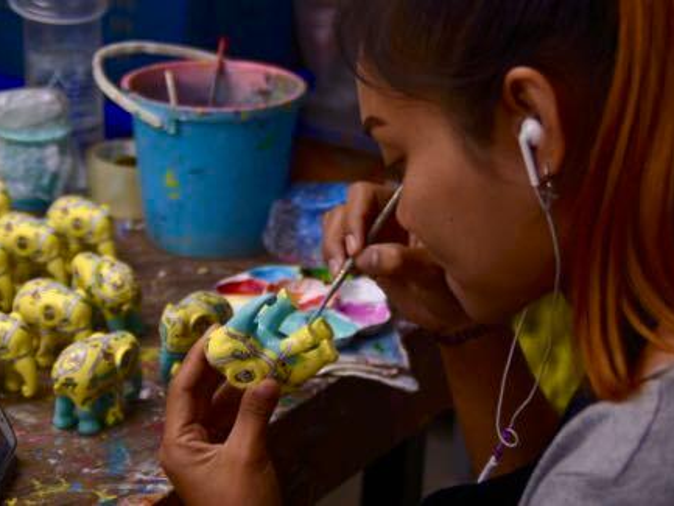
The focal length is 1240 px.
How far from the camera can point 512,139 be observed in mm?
870

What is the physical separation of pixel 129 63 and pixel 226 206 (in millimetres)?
491

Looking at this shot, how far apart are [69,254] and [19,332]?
285 millimetres

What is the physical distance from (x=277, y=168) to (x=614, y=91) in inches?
38.1

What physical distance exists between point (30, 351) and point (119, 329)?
177 mm

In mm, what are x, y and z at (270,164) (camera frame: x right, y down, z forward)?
(-94, -124, 1742)

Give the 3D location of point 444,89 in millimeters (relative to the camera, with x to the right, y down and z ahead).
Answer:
(75, -114, 872)

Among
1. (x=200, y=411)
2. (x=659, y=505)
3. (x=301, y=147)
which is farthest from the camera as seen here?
(x=301, y=147)

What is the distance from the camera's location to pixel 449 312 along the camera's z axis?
127 cm

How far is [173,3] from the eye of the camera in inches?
81.1

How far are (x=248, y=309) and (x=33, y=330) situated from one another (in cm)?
35

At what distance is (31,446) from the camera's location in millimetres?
1261

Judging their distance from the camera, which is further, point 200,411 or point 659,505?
point 200,411

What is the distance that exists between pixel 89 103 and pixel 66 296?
73cm

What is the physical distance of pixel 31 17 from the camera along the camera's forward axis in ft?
6.46

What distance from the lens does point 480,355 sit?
1.30m

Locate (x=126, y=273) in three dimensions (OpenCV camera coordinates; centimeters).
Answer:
(-25, 2, 145)

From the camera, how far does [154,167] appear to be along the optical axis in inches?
68.0

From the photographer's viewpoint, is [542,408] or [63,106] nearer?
[542,408]

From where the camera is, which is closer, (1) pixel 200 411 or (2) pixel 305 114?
(1) pixel 200 411

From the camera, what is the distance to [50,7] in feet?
6.58

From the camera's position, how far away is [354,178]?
2.17 metres

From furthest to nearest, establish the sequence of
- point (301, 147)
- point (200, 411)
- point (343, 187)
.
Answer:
point (301, 147), point (343, 187), point (200, 411)
